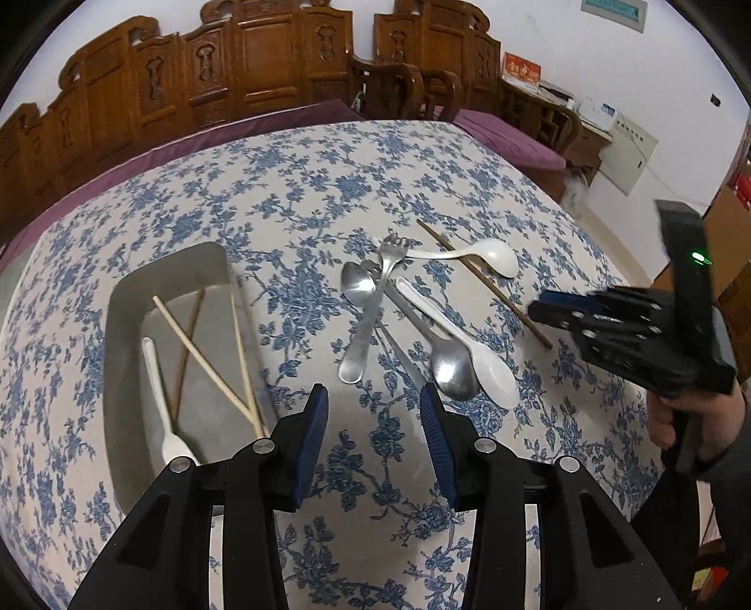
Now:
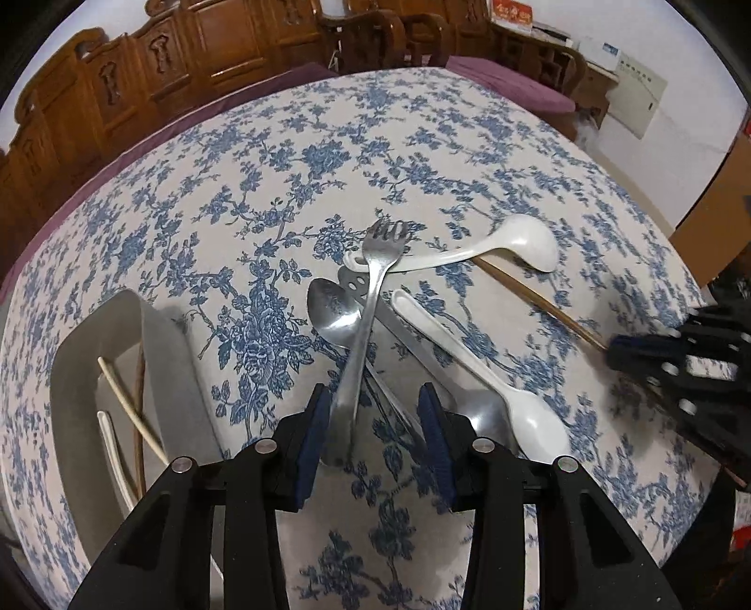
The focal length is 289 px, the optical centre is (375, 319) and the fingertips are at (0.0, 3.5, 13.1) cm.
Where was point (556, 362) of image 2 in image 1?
[508, 337]
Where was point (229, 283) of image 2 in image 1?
[280, 260]
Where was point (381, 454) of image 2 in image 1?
[382, 377]
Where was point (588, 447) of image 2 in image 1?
[535, 398]
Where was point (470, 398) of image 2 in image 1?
[446, 347]
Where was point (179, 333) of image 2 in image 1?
[237, 287]
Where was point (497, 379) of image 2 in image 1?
[464, 336]
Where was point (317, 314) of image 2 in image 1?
[347, 284]
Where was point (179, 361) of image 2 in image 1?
[236, 306]
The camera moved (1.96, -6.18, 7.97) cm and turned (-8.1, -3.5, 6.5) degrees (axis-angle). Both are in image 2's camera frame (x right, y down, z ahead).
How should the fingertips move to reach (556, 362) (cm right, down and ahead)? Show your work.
In image 1: (508, 337)
Lens distortion: too large to triangulate
Depth by eye ≈ 16.3 cm
Right of the camera ≈ 12.0 cm
Down from the camera ≈ 2.9 cm
Offset = (right, down, depth) - fingertips = (12.0, 2.9, 16.3) - (0.0, 3.5, 13.1) = (12.0, -0.6, 3.2) cm
If I closed now, would that point be between the fingertips? no
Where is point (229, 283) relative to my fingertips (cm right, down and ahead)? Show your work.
In image 1: (280, 260)
Lens distortion: too large to triangulate
Depth by eye ≈ 19.3 cm
Right of the camera ≈ -10.7 cm
Down from the camera ≈ -2.7 cm
Offset = (right, down, depth) - fingertips = (-10.7, -2.7, 19.3) - (0.0, 3.5, 13.1) = (-10.7, -6.2, 6.2) cm
If I closed now, would that point be between the fingertips? no
